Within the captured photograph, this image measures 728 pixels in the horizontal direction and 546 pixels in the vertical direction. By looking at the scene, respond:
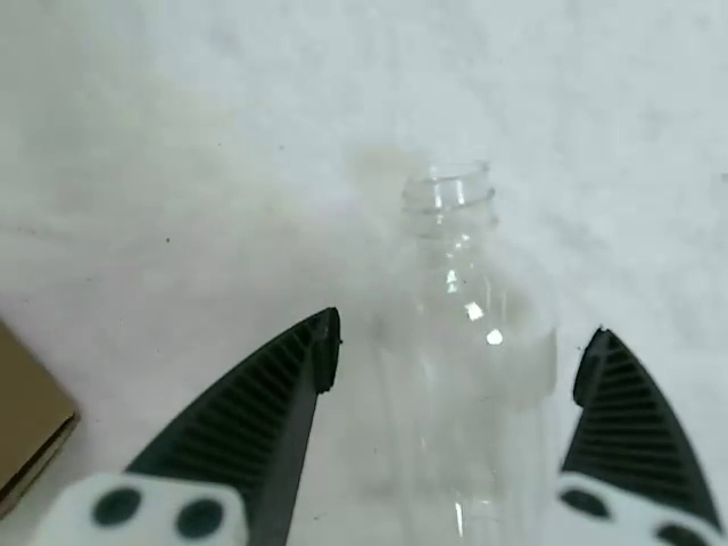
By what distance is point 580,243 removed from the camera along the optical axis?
141 mm

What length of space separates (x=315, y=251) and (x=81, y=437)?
102 mm

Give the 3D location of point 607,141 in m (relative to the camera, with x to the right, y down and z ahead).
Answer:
(0.060, -0.034, 0.132)

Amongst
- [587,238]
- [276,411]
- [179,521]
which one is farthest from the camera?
[587,238]

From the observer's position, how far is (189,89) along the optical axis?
0.441 feet

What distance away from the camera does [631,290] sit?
14.4 cm

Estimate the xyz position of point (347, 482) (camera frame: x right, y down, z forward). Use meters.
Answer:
(-0.009, 0.068, 0.168)

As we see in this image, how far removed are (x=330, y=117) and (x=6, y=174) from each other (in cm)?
9.4

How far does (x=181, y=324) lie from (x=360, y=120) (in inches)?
3.15

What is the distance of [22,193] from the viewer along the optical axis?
14.6cm

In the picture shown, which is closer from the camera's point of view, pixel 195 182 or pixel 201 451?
pixel 201 451

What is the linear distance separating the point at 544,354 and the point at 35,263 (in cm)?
15.2

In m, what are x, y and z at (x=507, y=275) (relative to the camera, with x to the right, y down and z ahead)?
(0.037, 0.001, 0.144)

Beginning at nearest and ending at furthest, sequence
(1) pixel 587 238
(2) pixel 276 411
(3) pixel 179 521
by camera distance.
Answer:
1. (3) pixel 179 521
2. (2) pixel 276 411
3. (1) pixel 587 238

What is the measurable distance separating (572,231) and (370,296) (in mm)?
59

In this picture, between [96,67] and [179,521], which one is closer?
[179,521]

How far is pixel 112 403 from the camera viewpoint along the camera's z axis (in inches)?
6.46

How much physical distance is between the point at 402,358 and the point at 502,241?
0.149ft

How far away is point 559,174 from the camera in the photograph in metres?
0.136

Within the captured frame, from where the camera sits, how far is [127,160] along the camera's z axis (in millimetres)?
141

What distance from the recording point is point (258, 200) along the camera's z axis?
0.142 metres

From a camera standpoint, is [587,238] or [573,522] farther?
[587,238]

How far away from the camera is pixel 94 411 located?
165 mm
